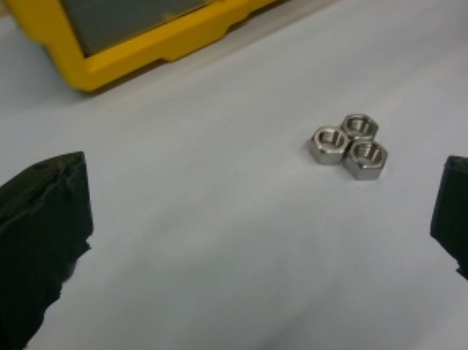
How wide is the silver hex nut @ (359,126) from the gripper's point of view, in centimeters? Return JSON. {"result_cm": 2.2}
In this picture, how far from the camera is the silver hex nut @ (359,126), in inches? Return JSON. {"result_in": 8.6}
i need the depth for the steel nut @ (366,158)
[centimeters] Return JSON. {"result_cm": 20.1}
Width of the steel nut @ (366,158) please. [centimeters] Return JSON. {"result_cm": 2.0}
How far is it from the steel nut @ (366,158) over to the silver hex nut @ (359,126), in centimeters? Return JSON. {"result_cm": 2.6}
